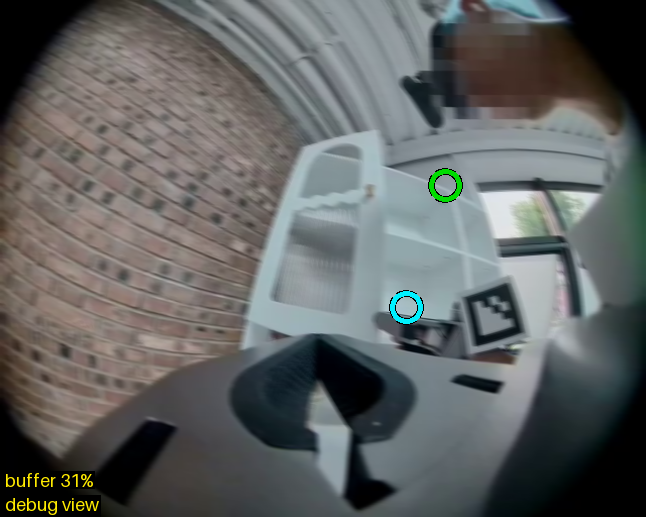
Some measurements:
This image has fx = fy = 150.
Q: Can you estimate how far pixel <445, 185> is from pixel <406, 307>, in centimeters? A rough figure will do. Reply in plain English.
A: Straight-line distance, pixel <406, 307> to pixel <445, 185>: 110 cm.
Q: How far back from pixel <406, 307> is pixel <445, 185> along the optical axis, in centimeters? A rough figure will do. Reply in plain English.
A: Along the viewing axis, pixel <445, 185> lies beyond pixel <406, 307> by 37 cm.
